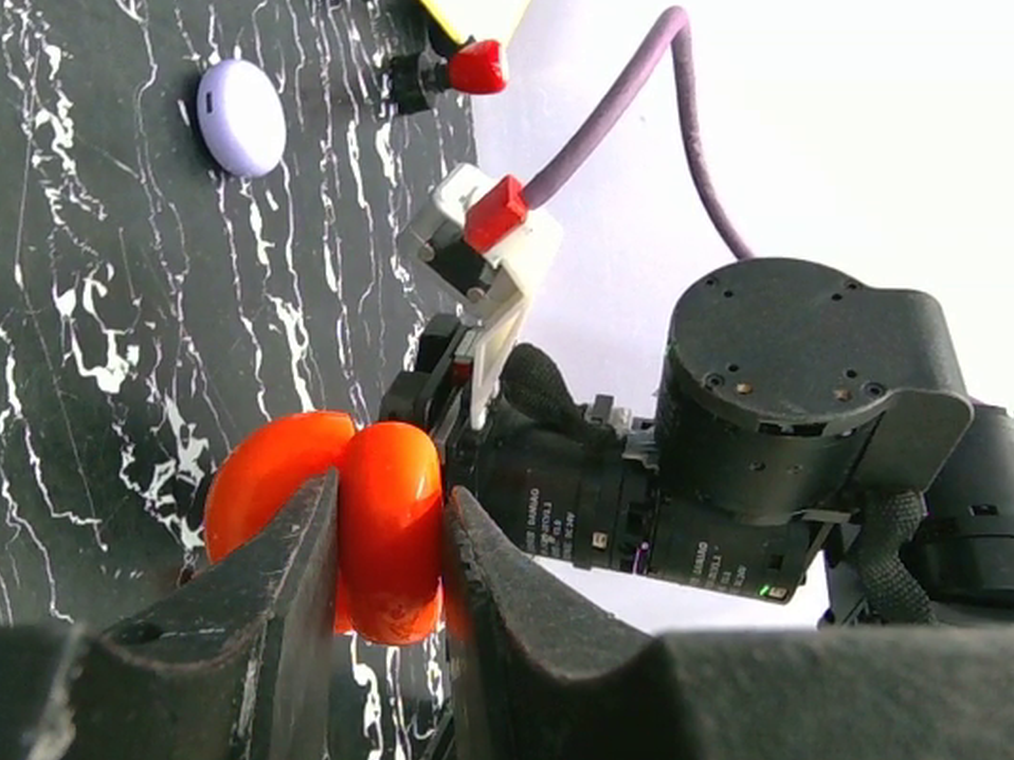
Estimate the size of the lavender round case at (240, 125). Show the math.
Actual span ≈ 4.8 cm
Edges: (240, 59), (240, 177)
Apparent span = 177 - 59 = 118 px
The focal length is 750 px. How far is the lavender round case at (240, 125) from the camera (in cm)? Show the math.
Depth = focal length · actual span / apparent span = 750 · 4.8 / 118 = 30.5 cm
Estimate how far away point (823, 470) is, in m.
0.196
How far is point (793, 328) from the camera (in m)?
0.191
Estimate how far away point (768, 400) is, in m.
0.180
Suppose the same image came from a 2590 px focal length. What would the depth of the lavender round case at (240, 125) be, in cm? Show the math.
Depth = focal length · actual span / apparent span = 2590 · 4.8 / 118 = 105.4 cm
